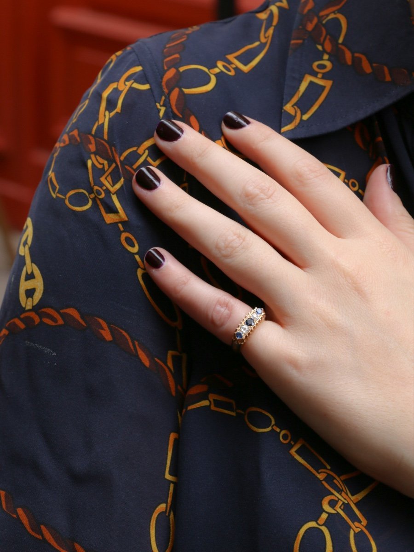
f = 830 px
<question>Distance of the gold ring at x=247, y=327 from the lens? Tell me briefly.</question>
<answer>The gold ring at x=247, y=327 has a depth from the camera of 29 cm.</answer>
